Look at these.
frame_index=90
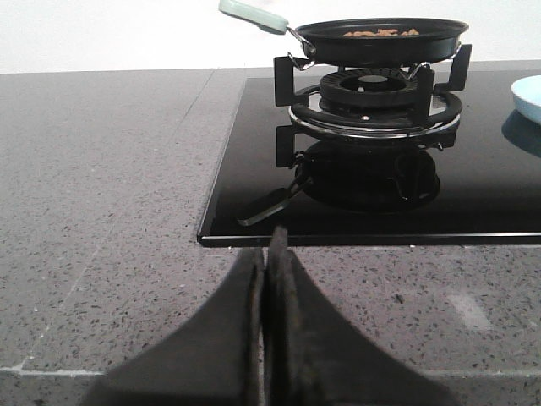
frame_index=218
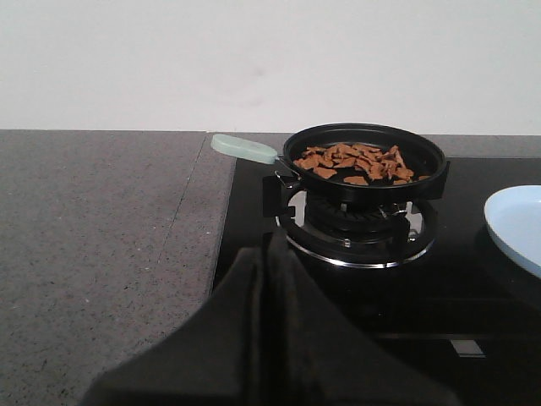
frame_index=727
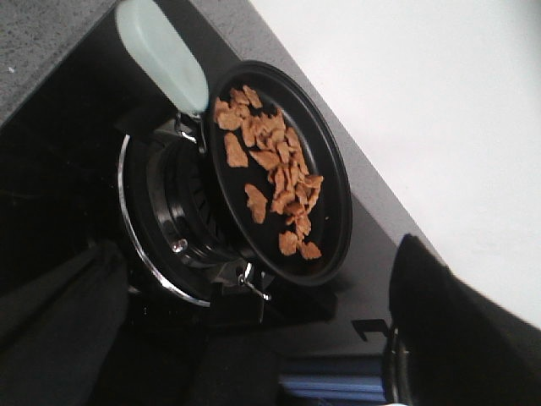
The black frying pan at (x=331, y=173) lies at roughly 0.364m from the camera.
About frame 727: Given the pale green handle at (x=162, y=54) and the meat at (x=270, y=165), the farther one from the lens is the meat.
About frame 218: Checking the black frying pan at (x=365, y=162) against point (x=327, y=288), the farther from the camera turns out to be the black frying pan at (x=365, y=162).
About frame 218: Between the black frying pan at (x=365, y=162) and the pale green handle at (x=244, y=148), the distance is 0.140m.
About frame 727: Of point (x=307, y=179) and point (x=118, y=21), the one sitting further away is point (x=307, y=179).
